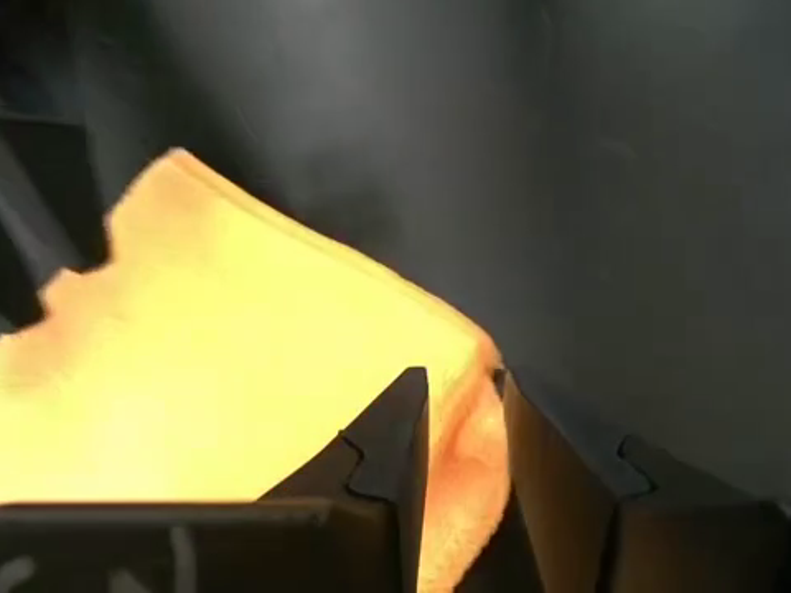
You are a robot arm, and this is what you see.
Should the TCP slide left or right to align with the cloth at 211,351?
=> The answer is left.
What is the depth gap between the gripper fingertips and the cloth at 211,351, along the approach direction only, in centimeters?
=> 5.2 centimeters ahead.
